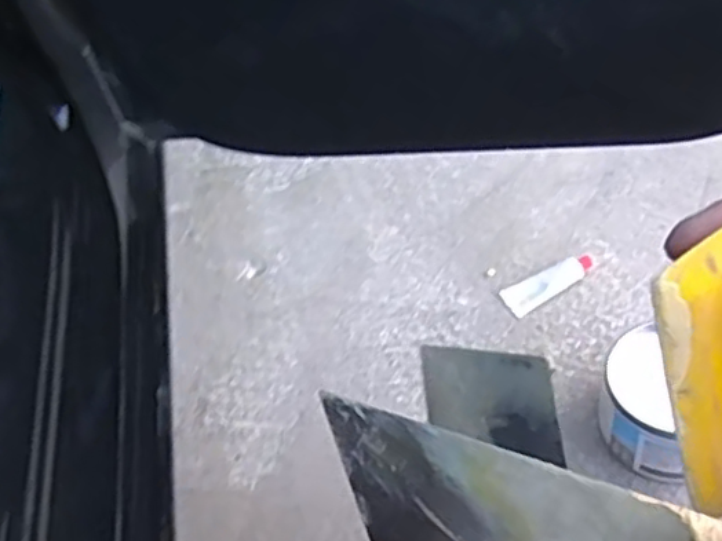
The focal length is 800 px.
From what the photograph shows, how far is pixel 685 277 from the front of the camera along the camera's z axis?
8.27 inches

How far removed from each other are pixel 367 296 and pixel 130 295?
0.431m

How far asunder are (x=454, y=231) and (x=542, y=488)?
0.894m

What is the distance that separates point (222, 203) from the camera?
1227mm

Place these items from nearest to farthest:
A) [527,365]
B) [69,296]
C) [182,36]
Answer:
[527,365] → [182,36] → [69,296]

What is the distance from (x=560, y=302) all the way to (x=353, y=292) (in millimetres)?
272

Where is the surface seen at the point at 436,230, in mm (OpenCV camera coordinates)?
(107, -56, 1128)

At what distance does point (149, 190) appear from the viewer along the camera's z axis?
0.795 m

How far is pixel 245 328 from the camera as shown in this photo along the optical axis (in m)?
1.058

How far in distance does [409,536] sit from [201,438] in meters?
0.740

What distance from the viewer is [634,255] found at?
104.9cm

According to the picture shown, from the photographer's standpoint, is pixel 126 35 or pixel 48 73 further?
pixel 48 73

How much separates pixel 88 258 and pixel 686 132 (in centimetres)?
46.9

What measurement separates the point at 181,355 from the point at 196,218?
0.800ft

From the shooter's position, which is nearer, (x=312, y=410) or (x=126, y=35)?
(x=126, y=35)

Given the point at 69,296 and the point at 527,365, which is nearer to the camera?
the point at 527,365

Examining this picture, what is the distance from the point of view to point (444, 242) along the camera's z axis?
111.1cm

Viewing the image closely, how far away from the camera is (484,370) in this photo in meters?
0.369

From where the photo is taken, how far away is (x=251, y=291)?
3.616ft

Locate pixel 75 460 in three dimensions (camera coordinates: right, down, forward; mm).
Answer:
(-183, 122, 536)

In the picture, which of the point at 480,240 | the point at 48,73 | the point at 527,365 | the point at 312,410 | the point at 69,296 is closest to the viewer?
the point at 527,365

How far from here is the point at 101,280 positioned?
670 millimetres

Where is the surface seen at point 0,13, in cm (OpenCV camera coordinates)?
(-28.6, -20.6, 66.2)
